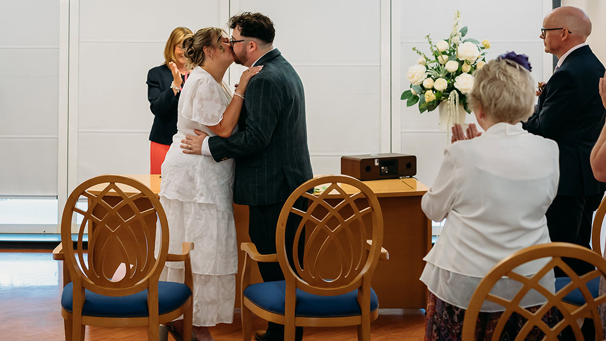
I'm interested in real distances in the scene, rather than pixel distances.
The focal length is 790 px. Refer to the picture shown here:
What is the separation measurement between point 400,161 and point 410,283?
73 centimetres

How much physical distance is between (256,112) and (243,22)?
44cm

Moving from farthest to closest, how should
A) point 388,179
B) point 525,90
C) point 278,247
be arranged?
point 388,179 > point 278,247 > point 525,90

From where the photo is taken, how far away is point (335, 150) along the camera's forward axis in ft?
22.5

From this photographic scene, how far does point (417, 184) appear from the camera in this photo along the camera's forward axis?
4780 mm

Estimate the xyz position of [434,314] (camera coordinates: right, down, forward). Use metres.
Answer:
(0.40, 0.45, 2.49)

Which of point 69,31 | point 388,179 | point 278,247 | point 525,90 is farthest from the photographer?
point 69,31

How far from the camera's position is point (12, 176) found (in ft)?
21.6

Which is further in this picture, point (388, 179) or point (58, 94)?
point (58, 94)

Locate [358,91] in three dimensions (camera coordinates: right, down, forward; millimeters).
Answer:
(472, -672, 6857)

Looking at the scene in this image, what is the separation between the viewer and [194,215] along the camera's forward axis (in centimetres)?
370

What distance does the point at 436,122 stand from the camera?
6.86 metres

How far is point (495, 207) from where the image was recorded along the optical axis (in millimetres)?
2330

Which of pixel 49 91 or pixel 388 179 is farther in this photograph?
pixel 49 91

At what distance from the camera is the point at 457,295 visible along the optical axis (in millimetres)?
2390

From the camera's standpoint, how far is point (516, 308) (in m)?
2.00

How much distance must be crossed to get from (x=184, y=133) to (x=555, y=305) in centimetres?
217

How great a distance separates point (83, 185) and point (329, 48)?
4.00m

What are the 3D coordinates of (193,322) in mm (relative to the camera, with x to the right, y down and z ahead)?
(-537, 743, 3843)

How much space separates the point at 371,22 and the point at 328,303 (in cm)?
405

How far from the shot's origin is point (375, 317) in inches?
131

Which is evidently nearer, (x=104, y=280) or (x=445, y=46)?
(x=104, y=280)

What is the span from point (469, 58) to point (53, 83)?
11.5 feet
